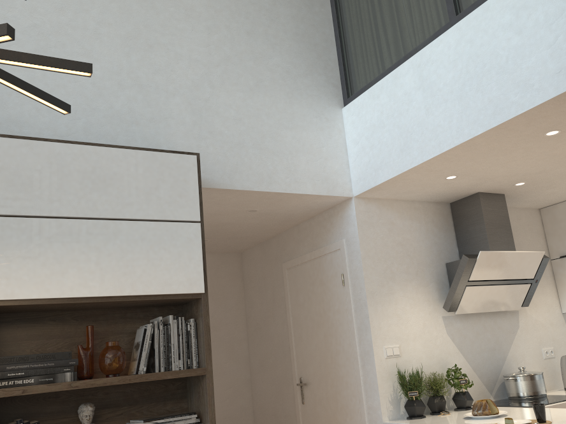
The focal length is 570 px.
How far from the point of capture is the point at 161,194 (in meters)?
3.04

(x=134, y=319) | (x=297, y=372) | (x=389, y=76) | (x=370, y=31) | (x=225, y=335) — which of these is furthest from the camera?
(x=225, y=335)

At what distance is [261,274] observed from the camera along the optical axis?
5362 millimetres

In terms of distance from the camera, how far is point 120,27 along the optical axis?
11.7 feet

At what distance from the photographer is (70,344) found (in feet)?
9.64

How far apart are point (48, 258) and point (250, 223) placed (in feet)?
6.84

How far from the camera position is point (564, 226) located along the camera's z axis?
4.87 metres

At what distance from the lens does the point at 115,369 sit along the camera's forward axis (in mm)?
2784

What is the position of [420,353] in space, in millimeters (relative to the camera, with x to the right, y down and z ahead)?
(980, 1007, 4007)

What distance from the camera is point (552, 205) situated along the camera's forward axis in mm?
4971

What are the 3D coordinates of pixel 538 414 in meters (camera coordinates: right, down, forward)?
(1.36, 1.07, 2.96)

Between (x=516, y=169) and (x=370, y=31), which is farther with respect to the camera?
(x=370, y=31)

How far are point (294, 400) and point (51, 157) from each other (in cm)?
293

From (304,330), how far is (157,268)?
2.01 meters

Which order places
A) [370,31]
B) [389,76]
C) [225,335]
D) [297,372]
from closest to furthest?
1. [389,76]
2. [370,31]
3. [297,372]
4. [225,335]

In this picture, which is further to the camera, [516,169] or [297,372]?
[297,372]

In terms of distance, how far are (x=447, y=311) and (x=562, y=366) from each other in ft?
3.89

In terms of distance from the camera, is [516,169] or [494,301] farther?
[494,301]

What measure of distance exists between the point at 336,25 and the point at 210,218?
180 centimetres

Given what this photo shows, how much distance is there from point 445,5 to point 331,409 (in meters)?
2.93

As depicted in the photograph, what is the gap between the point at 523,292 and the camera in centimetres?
444

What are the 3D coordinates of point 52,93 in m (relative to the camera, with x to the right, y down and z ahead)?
(-1.31, -0.67, 3.26)

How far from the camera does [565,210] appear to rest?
16.0 feet
